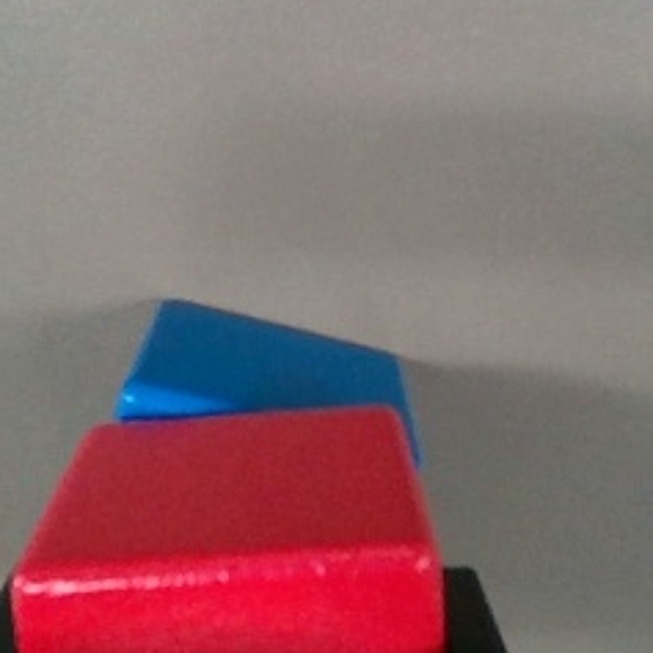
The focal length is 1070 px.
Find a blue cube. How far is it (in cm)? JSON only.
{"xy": [268, 373], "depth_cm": 19.3}
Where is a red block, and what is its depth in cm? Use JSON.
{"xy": [227, 640], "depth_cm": 12.6}
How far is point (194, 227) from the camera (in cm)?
21.2
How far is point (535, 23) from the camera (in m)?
0.203
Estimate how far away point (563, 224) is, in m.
0.212
